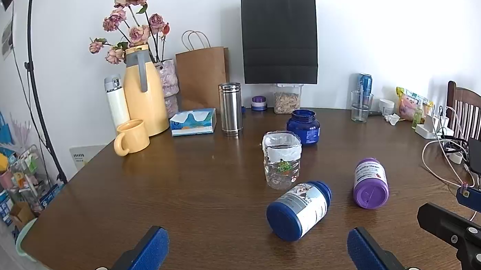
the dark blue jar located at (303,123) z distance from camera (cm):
50.3
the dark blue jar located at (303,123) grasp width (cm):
8.4
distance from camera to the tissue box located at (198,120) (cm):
57.6
